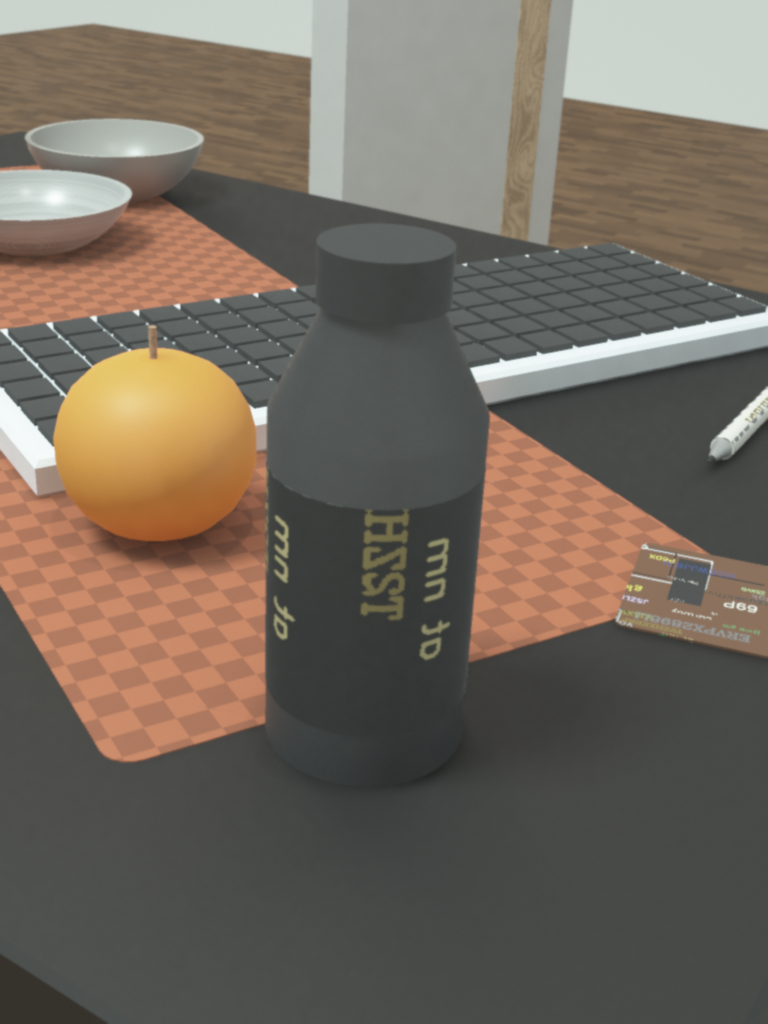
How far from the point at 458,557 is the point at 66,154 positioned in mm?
527

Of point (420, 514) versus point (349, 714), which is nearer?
point (420, 514)

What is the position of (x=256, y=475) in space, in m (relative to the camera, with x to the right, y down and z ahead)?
(-0.045, -0.013, 0.466)

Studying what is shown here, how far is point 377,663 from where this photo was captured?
11.86 inches

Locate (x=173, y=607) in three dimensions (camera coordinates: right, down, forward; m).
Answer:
(-0.062, 0.028, 0.386)

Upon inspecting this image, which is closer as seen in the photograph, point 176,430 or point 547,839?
point 547,839

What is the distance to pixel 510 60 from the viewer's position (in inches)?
72.48

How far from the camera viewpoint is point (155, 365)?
39.8cm

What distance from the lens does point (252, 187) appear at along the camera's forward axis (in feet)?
2.717

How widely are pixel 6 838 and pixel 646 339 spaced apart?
1.206 ft

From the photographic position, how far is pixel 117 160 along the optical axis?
0.739m

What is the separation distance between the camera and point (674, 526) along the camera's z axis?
44.7cm

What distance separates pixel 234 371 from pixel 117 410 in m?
0.124

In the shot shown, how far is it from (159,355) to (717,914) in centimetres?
22.9

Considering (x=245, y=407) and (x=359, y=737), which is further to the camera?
(x=245, y=407)

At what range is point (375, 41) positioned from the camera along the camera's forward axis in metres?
1.556

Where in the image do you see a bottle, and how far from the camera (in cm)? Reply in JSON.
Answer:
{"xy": [373, 515], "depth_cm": 28.3}

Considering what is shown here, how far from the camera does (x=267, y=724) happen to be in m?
0.332
